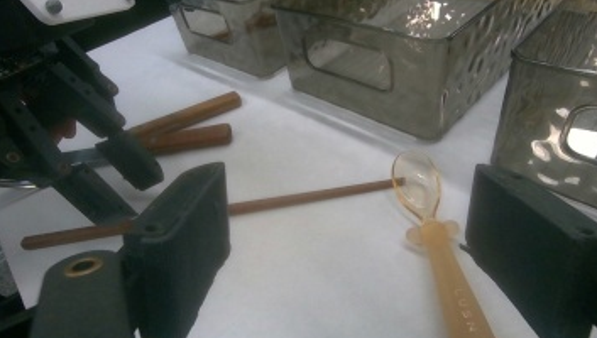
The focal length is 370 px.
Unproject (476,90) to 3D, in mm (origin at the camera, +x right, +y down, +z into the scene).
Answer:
(130, -58, 262)

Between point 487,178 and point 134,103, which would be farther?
point 134,103

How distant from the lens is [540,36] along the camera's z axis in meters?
0.195

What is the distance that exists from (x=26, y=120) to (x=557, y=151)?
269 mm

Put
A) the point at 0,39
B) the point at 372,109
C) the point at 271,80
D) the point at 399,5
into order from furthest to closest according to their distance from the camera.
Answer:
the point at 399,5 → the point at 271,80 → the point at 372,109 → the point at 0,39

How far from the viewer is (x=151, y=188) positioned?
10.78 inches

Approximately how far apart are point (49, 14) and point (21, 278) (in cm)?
16.9

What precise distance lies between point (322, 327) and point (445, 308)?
5.8 centimetres

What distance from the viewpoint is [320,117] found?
29.9 centimetres

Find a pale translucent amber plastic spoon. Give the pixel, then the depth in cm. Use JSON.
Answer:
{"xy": [442, 254], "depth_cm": 18.0}

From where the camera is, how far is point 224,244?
0.316ft

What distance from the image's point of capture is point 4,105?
17.9 centimetres

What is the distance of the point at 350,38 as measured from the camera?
0.243m

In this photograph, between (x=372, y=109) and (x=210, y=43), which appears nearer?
(x=372, y=109)

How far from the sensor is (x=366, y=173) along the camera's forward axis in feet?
0.803

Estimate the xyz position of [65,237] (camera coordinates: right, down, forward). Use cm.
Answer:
(-15.4, 4.5, 24.8)

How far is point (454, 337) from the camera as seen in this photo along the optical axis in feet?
0.494

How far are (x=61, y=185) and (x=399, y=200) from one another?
189 mm
